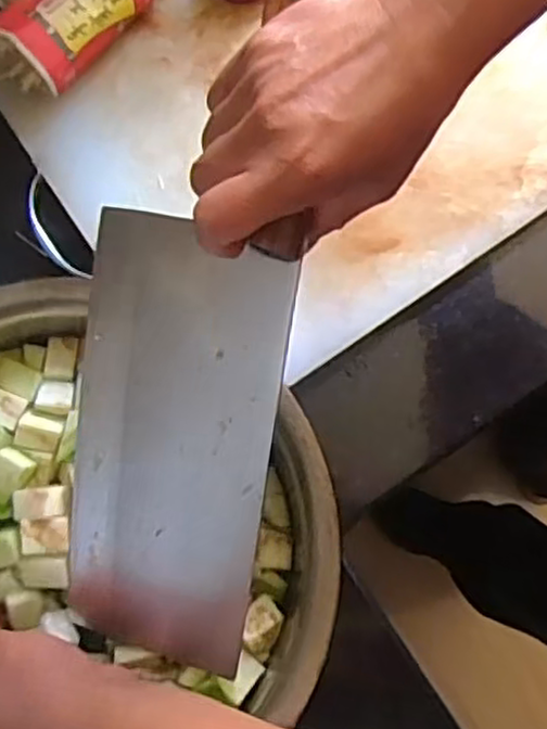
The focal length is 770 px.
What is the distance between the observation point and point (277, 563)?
42.0cm

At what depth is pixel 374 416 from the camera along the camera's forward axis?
516 mm

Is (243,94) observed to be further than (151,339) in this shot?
No

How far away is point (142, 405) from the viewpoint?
0.387 m

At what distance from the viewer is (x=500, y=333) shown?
531 millimetres

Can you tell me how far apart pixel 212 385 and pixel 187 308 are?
0.039m

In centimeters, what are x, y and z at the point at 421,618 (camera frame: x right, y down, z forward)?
(26.5, 45.6, 140.1)

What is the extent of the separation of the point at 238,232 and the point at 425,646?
1230 mm

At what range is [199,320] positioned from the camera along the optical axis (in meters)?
0.367

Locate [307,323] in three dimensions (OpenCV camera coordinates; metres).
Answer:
(0.022, -0.027, 0.498)

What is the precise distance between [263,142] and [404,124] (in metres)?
0.054

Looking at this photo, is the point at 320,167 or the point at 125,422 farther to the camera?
the point at 125,422

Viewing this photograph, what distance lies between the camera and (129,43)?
21.45 inches

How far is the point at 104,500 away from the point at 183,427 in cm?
6.4

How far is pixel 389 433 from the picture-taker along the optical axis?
1.684 feet

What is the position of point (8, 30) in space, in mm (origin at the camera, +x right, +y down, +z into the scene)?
(-175, -220, 500)

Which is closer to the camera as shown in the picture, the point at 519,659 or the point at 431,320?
the point at 431,320

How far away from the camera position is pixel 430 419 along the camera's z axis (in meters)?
0.514

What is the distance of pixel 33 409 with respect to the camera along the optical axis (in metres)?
0.438

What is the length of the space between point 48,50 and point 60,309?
20.1 cm

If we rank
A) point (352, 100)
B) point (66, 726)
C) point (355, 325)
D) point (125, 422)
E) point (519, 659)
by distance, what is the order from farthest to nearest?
point (519, 659) > point (355, 325) > point (125, 422) > point (66, 726) > point (352, 100)

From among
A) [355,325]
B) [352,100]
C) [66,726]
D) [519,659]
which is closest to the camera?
[352,100]

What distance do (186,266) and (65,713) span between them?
0.688ft
